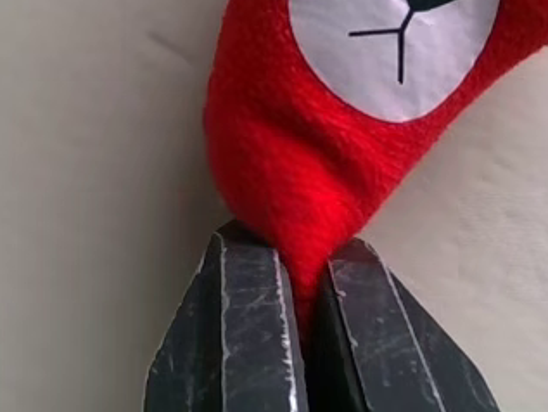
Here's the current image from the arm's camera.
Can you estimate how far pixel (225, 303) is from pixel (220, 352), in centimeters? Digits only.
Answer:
0.8
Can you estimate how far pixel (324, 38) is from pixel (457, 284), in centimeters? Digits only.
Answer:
5.0
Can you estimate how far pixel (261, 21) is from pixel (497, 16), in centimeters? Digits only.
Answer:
2.8
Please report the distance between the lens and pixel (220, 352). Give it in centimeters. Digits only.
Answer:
6.7
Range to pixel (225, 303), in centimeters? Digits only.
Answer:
7.4
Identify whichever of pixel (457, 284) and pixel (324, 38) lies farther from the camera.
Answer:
pixel (457, 284)
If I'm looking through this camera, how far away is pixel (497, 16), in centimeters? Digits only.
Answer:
8.2
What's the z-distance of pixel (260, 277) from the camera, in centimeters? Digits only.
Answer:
7.8
